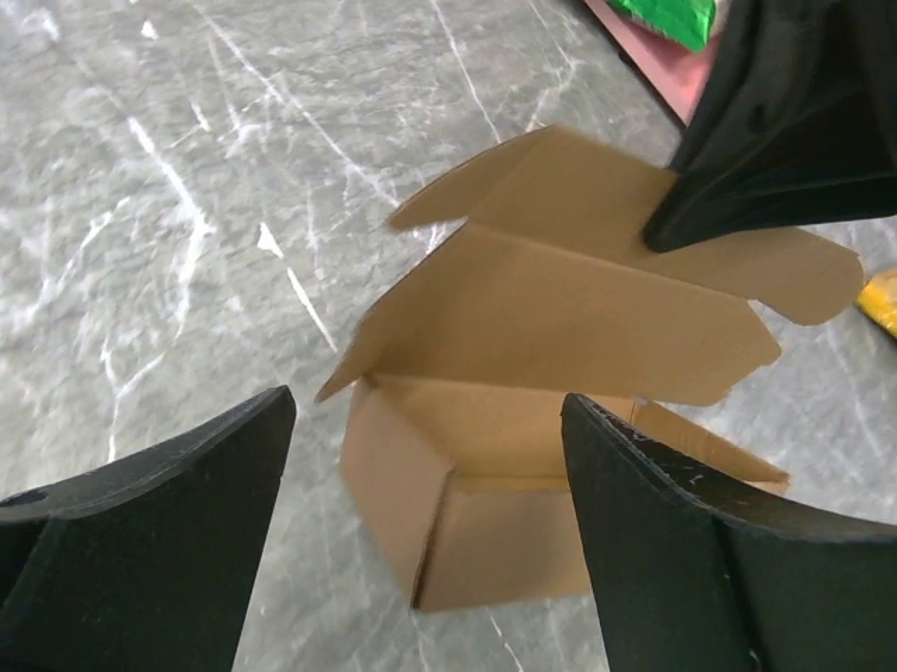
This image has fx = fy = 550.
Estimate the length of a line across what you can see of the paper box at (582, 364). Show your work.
Actual size ≈ 15.8 cm
Opposite edges: (484, 604), (663, 171)
Size in pixels = √((663 - 484)² + (604 - 171)²) = 469 px
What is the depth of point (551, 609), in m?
0.290
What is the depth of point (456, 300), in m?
0.217
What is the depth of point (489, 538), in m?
0.180
